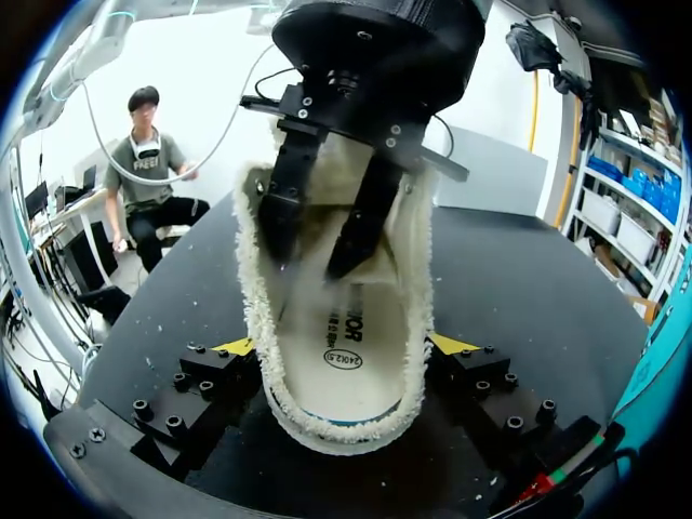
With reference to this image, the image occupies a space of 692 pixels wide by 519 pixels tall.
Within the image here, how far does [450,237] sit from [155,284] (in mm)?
337

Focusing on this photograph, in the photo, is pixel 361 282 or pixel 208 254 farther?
pixel 208 254

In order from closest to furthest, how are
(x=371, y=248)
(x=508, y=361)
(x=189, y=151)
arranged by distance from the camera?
(x=508, y=361) → (x=371, y=248) → (x=189, y=151)

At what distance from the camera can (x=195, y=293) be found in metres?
0.160

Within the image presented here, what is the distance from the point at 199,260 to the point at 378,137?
0.677 feet

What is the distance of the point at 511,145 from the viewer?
309 millimetres

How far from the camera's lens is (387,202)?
0.123 m

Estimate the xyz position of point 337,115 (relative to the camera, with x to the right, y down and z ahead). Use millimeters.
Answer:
(-5, -69, 96)

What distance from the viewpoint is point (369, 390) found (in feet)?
0.276

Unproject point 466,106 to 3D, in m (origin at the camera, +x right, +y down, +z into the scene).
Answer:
(0.767, -0.980, 1.110)

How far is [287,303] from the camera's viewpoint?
0.418 ft

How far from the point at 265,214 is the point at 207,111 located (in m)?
1.554

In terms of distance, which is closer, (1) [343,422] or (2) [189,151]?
(1) [343,422]

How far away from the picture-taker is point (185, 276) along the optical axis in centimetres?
17.7

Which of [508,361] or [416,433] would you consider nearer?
[508,361]

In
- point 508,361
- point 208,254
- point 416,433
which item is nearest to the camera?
point 508,361

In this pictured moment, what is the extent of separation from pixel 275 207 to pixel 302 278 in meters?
0.050

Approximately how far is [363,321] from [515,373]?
112 millimetres

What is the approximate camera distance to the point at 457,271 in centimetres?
20.7

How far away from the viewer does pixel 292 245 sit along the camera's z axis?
140mm

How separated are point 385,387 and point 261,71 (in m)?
1.538

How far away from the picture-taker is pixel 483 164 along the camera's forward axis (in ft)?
1.079

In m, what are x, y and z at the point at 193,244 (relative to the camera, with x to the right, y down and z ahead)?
(-0.185, -0.014, 0.227)
